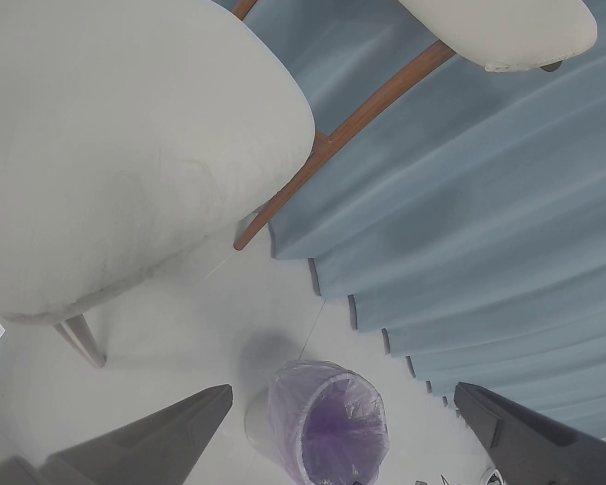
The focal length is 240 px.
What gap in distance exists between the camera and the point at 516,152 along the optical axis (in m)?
0.34

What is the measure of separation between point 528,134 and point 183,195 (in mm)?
551

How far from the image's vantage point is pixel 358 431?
37.5 cm

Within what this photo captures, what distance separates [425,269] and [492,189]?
0.30m

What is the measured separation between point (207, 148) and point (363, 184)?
1.241 ft

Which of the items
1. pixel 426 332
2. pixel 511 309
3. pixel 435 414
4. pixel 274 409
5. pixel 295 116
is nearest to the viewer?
pixel 295 116

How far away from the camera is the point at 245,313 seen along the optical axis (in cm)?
58.1

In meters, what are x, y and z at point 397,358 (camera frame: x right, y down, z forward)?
(0.390, 0.482, 0.872)

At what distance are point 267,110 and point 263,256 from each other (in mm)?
507

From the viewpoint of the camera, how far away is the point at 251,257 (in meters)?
0.67

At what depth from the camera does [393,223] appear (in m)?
0.56

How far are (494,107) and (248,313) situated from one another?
0.66m

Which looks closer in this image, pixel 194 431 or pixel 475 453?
pixel 194 431

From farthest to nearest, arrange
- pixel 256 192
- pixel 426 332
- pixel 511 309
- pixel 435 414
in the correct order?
pixel 435 414
pixel 426 332
pixel 511 309
pixel 256 192

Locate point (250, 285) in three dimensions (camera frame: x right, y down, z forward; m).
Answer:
(-0.139, 0.110, 0.626)

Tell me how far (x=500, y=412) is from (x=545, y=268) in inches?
22.49

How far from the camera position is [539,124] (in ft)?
0.96

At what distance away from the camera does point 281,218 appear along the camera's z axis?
2.256ft

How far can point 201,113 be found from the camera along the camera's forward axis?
0.16 metres

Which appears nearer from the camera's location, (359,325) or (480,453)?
(359,325)

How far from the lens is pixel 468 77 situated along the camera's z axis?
31.1 centimetres

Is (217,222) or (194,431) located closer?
(194,431)

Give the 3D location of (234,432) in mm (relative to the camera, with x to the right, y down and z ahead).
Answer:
(-167, 407, 423)
